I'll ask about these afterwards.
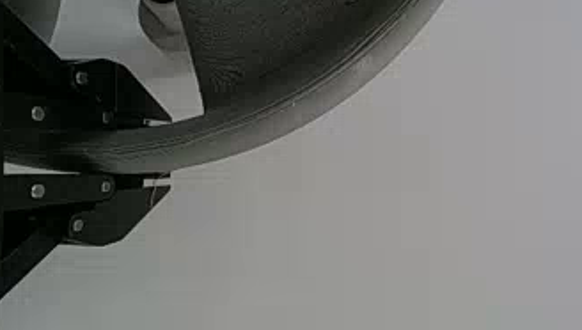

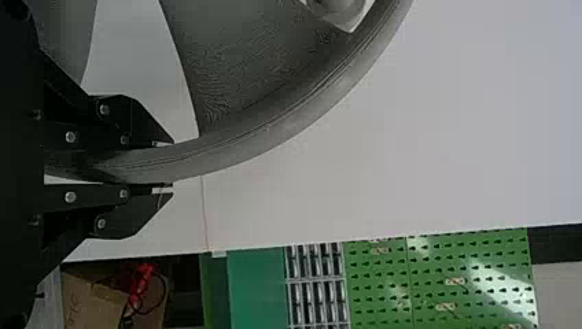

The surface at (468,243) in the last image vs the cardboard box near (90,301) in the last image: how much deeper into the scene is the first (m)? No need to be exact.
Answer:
0.46
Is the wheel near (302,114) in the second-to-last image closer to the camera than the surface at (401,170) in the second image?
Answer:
Yes.
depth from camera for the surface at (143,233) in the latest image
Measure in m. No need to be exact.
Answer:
0.41
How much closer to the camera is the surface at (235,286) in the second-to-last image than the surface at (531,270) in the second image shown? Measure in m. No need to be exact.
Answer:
0.83
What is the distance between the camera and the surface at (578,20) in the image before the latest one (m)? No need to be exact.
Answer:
0.37
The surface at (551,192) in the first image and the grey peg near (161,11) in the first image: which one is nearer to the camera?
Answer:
grey peg near (161,11) in the first image
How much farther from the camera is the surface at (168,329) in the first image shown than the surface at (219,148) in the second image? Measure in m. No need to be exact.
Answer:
0.24
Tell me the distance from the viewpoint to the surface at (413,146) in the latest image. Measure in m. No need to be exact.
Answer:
0.40
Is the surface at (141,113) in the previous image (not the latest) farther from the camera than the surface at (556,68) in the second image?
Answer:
No.
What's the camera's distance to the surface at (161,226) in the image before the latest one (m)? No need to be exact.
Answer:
0.36
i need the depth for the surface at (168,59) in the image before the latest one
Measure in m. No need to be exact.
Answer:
0.37
